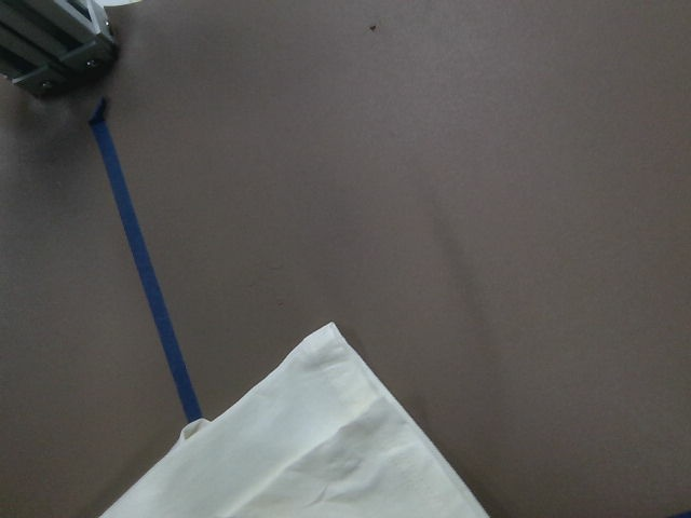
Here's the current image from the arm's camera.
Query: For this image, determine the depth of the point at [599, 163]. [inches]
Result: Approximately 11 inches.
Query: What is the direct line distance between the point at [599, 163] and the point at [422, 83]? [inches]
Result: Approximately 4 inches.
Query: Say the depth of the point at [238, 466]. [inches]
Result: Approximately 12 inches.
